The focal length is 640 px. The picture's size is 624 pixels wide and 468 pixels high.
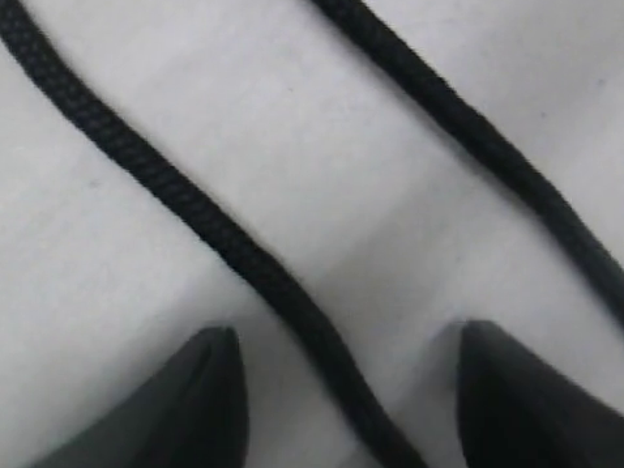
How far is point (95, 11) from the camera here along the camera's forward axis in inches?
4.45

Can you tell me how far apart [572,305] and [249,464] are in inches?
2.62

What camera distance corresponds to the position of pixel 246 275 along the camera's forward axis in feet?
0.38

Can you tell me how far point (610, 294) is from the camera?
118mm

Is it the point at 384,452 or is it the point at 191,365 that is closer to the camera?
the point at 191,365

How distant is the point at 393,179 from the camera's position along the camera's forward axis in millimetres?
116

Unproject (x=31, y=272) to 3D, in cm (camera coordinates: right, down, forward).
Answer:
(-4.9, 0.7, 11.7)

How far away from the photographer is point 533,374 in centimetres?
9.5

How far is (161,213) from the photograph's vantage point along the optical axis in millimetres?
116

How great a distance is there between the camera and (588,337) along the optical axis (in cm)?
11.9

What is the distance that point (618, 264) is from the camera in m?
0.12

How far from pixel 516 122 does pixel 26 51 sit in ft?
0.28

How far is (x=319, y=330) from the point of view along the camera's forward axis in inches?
4.60

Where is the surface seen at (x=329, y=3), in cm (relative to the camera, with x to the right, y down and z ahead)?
(0.3, -4.0, 11.1)

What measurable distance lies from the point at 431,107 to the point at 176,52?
0.05 m

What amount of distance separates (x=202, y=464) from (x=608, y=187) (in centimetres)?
8.6

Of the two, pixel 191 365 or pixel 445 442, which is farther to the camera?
pixel 445 442

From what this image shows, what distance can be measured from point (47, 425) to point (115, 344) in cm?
1.9

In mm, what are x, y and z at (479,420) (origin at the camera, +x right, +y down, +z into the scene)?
(28, 31, 107)
